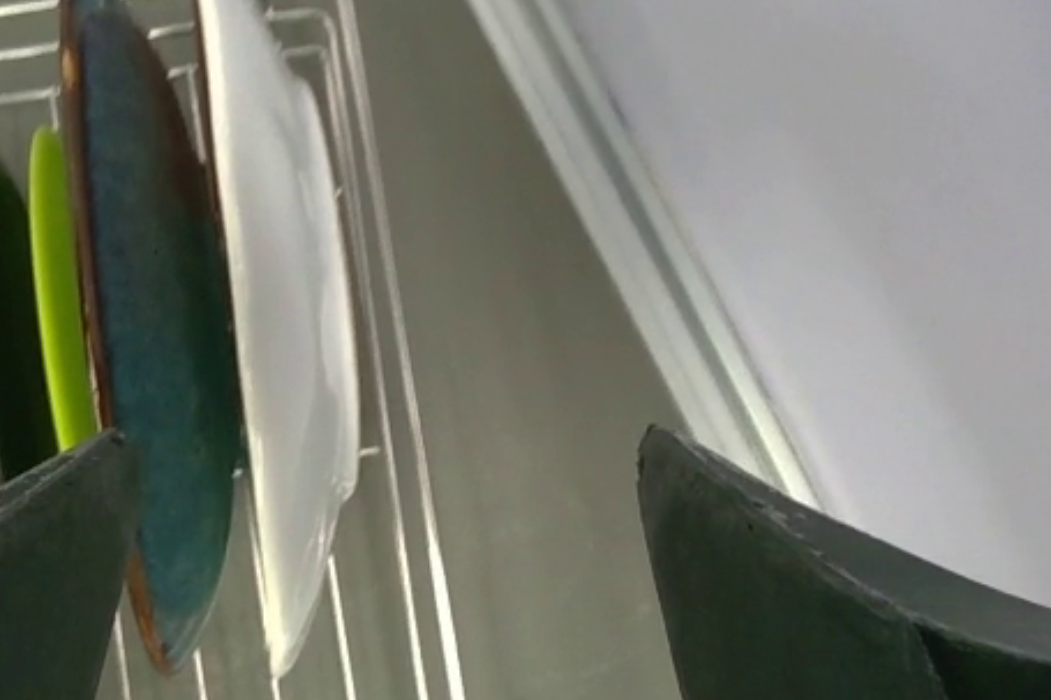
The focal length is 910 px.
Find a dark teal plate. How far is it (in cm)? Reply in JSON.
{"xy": [151, 259], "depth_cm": 19.0}
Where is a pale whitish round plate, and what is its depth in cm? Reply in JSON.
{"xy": [276, 179], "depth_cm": 19.0}
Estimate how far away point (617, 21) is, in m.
0.402
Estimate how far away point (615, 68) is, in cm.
42.6
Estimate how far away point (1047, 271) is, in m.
0.235
